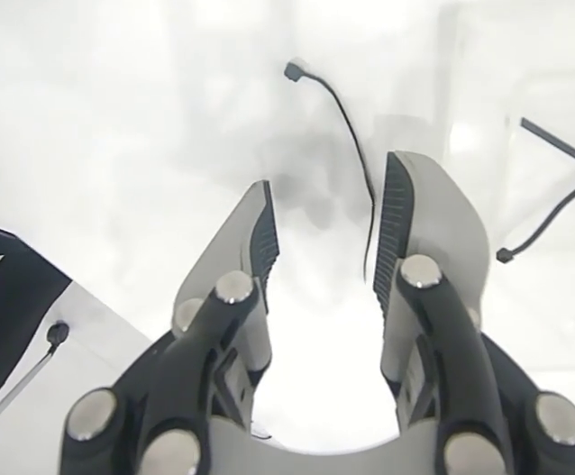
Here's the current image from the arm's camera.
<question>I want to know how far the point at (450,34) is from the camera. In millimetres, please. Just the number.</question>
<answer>95</answer>
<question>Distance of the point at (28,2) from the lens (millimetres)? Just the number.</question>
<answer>103</answer>
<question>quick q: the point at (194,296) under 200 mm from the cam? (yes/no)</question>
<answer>yes</answer>
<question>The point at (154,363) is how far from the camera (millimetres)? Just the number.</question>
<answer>87</answer>
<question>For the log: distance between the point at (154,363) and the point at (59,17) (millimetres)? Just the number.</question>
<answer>91</answer>
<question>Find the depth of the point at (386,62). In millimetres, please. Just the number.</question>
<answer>102</answer>
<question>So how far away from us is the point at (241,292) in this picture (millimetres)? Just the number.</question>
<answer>90</answer>
